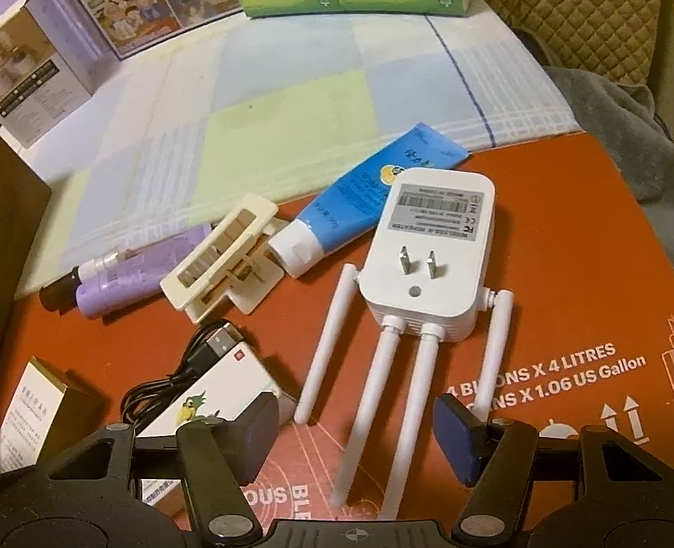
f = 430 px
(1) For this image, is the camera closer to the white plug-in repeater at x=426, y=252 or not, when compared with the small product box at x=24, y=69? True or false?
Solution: true
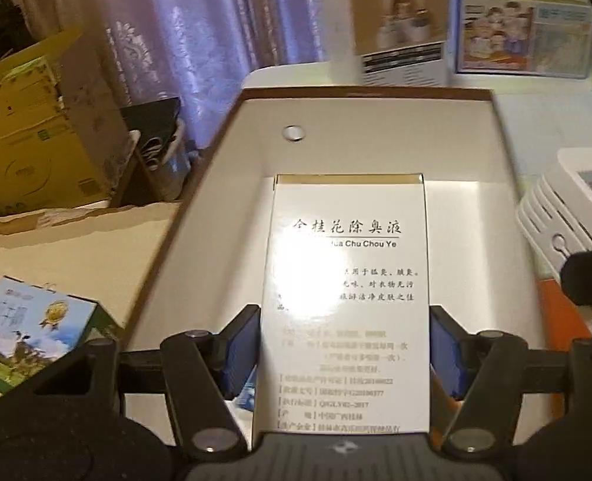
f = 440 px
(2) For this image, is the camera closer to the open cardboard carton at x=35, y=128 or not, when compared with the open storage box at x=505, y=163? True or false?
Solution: false
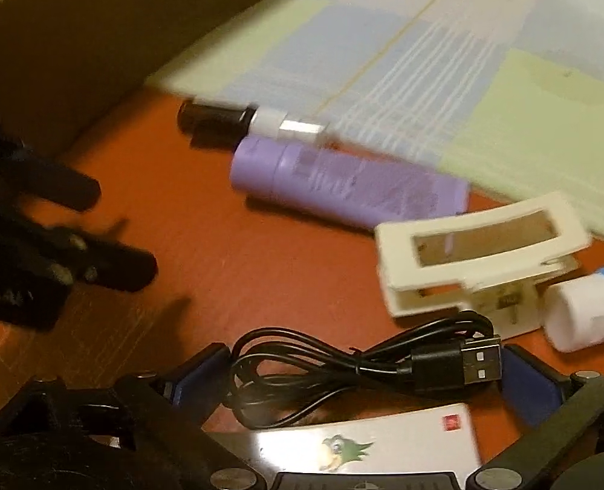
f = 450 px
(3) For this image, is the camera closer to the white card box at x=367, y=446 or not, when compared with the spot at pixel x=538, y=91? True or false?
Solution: true
